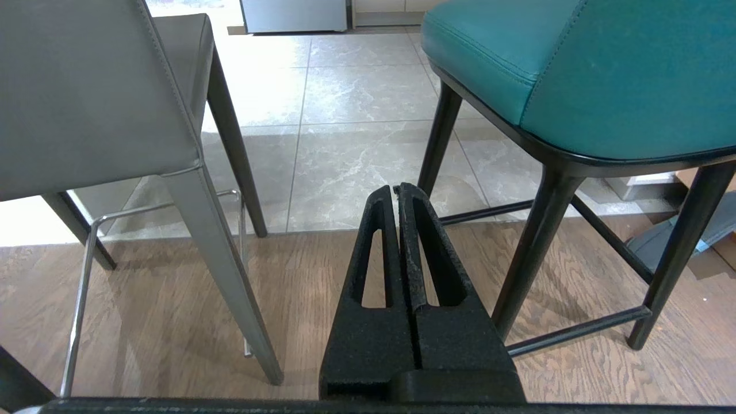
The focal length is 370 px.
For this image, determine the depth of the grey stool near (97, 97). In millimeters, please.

303

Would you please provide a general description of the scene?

The photograph shows an indoor space viewed from above a black gripper, with a grey upholstered seat on the left and a teal upholstered seat on the right. The floor is wood-patterned in the foreground and changes to large grey tiles farther back.

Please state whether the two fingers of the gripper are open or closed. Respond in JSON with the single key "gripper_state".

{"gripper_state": "closed"}

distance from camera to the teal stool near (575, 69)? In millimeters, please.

318

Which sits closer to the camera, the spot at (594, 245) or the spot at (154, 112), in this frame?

spot at (154, 112)

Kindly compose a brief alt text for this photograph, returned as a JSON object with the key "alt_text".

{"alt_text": "A black gripper pointing between a grey seat and a teal seat, over a floor of wood and grey tiles."}

